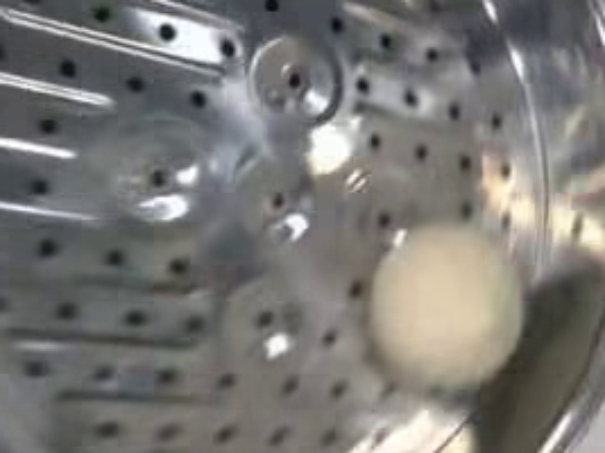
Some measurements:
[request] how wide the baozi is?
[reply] 7.1cm
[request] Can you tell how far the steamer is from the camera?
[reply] 28.9cm
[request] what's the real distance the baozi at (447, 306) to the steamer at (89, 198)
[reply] 15.1cm
